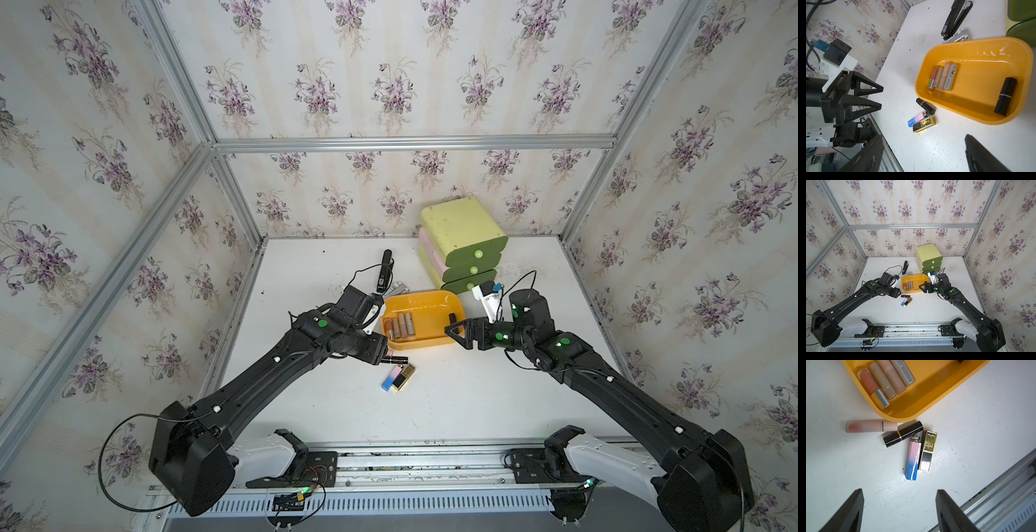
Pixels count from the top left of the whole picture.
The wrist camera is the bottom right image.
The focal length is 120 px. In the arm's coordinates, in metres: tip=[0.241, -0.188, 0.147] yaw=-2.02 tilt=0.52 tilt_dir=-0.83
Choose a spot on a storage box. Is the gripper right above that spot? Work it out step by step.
Storage box: at (977, 367)
Spot straight below the gripper: (889, 458)
Gap right in the image ≈ 0.139 m
Gap up in the image ≈ 0.149 m
Image right, in the arm's axes = (cos(yaw), sin(yaw)) = (cos(-2.02), sin(-2.02)) = (-0.434, -0.901)
Image up, in the arm's axes = (-sin(yaw), cos(yaw)) = (0.901, -0.434)
Move = gap right * image right + gap up * image up = 0.139 * (-0.434, -0.901) + 0.149 * (0.901, -0.434) = (0.074, -0.190) m
Target = tip + move = (0.241, -0.188) + (0.074, -0.190) = (0.315, -0.378) m
Distance to move = sqrt(0.074^2 + (-0.190)^2) = 0.204 m
Lined up (within 0.02 m)? 0.204 >= 0.02, so no
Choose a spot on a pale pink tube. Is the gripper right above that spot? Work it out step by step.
Pale pink tube: at (871, 426)
Spot straight below the gripper: (889, 458)
Gap right in the image ≈ -0.034 m
Gap up in the image ≈ 0.059 m
Image right, in the arm's axes = (cos(yaw), sin(yaw)) = (cos(-2.02), sin(-2.02)) = (-0.434, -0.901)
Image up, in the arm's axes = (-sin(yaw), cos(yaw)) = (0.901, -0.434)
Move = gap right * image right + gap up * image up = -0.034 * (-0.434, -0.901) + 0.059 * (0.901, -0.434) = (0.068, 0.005) m
Target = tip + move = (0.241, -0.188) + (0.068, 0.005) = (0.309, -0.183) m
Distance to move = sqrt(0.068^2 + 0.005^2) = 0.068 m
Lined up (within 0.02 m)? 0.068 >= 0.02, so no
